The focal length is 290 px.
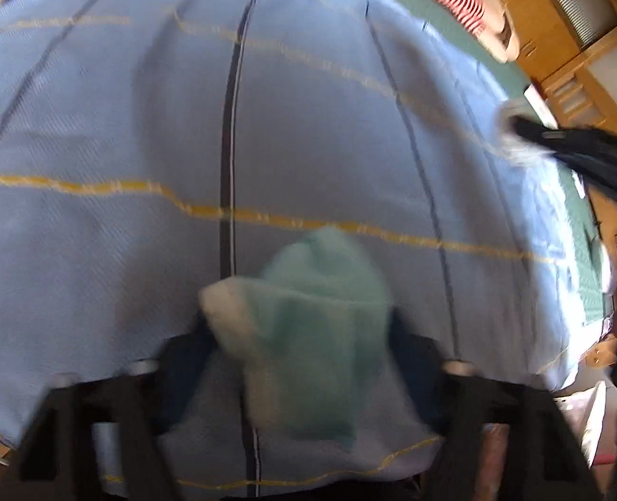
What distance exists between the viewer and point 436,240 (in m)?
0.208

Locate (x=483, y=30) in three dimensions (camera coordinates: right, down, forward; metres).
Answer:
(0.626, -0.757, 0.657)

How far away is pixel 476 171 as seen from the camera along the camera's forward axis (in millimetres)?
280

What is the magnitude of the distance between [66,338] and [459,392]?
0.486 ft

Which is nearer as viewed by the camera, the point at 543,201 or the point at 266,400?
the point at 266,400

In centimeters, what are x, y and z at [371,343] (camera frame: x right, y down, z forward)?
(2.5, 3.6, 10.8)

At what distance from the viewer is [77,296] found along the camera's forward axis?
9.6 cm

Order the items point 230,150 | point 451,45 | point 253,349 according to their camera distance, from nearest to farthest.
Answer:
point 253,349
point 230,150
point 451,45

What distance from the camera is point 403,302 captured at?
0.176 m

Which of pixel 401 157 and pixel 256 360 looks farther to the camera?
pixel 401 157

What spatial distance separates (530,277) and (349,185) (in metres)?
0.283

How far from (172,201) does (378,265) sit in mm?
122

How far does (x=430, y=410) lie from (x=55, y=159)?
194 mm

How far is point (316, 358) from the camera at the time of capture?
0.340ft

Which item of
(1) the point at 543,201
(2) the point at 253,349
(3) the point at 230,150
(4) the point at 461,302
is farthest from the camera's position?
(1) the point at 543,201

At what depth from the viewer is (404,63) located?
28.8 cm

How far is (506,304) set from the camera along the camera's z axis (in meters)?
0.239

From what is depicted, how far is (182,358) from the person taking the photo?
0.082m

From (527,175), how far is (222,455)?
0.545 metres

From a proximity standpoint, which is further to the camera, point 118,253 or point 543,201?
point 543,201

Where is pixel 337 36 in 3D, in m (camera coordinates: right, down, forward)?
(0.031, -0.220, 0.240)

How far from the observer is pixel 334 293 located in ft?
0.378

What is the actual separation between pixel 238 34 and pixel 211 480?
29.2cm
